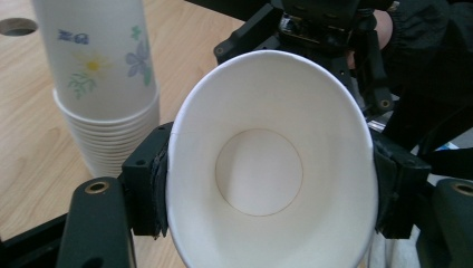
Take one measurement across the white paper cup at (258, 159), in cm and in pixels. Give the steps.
True span ≈ 6.6 cm
Edges: (170, 159), (372, 159)
Span in pixels = 372 − 170 = 202 px
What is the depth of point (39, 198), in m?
0.21
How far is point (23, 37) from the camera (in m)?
0.34
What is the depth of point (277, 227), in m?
0.11
